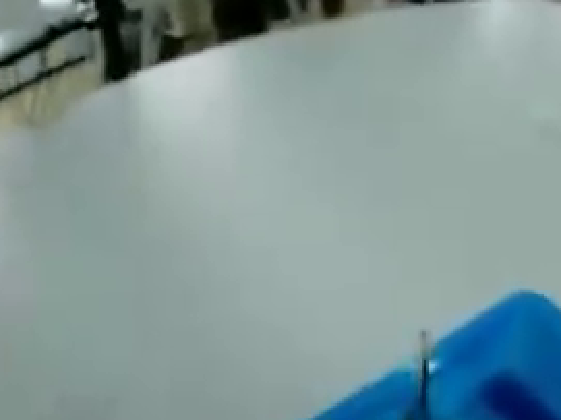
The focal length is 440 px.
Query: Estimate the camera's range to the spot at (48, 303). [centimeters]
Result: 27.2 cm.
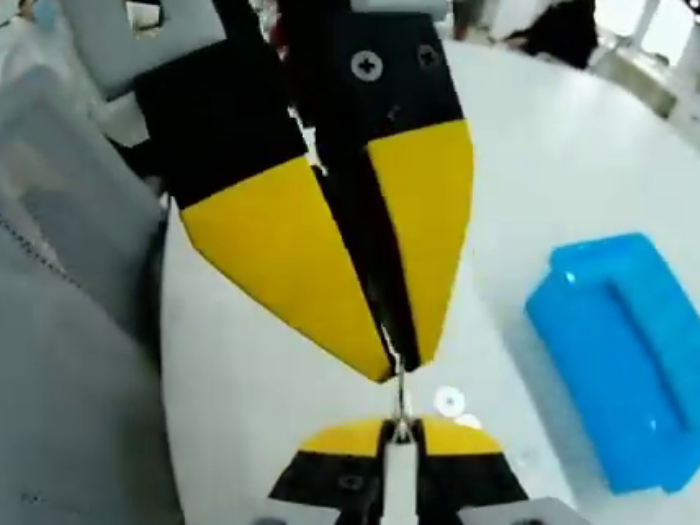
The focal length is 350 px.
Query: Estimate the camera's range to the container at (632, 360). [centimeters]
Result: 18.8 cm.
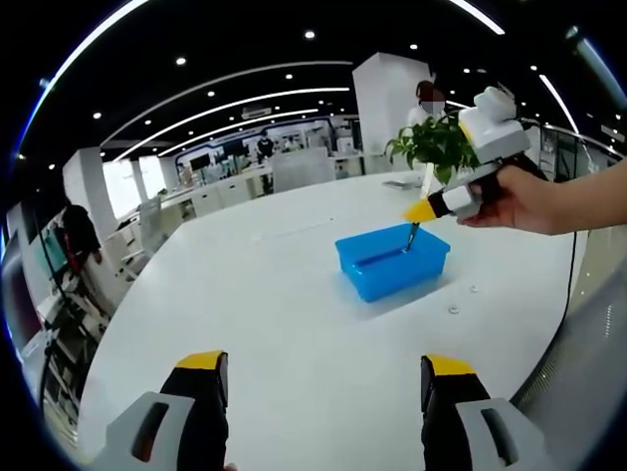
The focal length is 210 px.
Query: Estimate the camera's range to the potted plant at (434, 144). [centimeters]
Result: 57.3 cm.
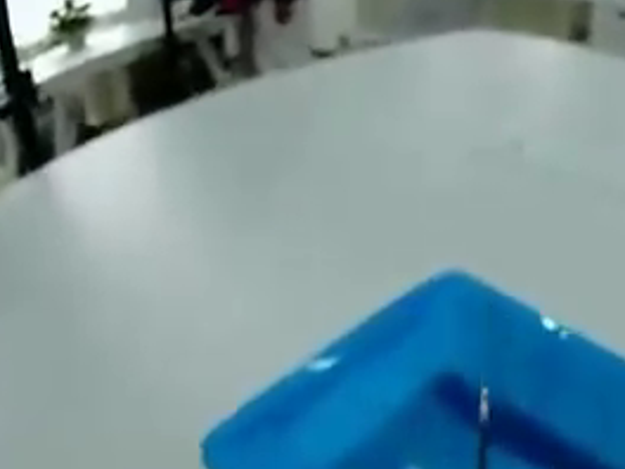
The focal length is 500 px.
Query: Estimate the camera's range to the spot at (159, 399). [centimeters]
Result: 24.1 cm.
